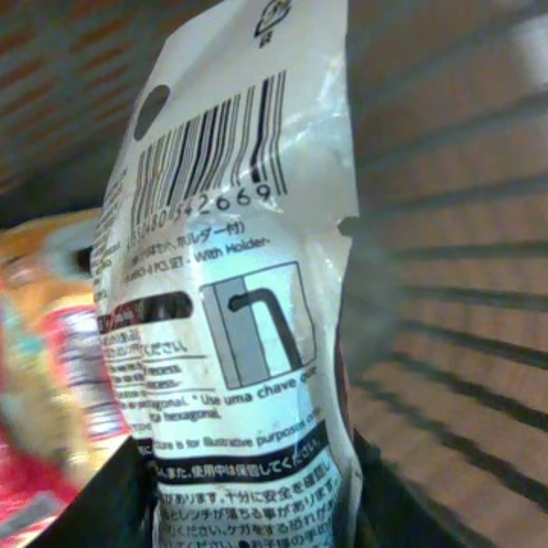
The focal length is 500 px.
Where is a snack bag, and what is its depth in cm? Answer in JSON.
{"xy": [29, 259], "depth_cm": 27.2}
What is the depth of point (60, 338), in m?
0.276
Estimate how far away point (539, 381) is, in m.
0.261
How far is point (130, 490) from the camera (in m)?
0.070
